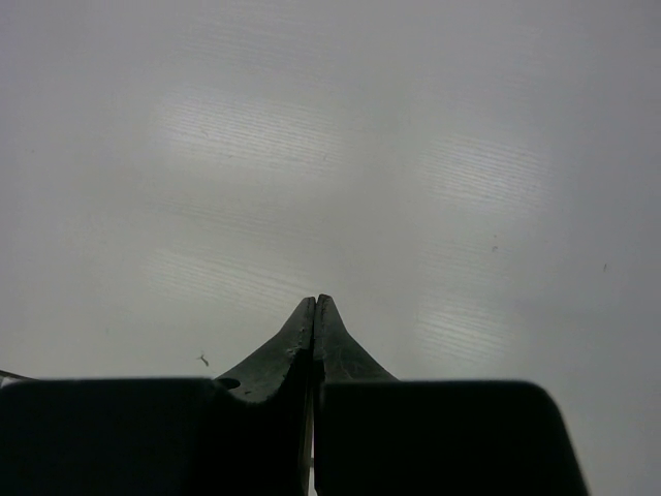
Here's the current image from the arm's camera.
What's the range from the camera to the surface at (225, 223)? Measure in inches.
14.8in
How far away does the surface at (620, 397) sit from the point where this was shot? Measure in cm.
35.1cm
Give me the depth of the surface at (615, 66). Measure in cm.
31.8cm
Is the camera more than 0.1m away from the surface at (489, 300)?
Yes
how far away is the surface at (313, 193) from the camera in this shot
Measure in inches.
14.3in
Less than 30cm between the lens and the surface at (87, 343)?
No
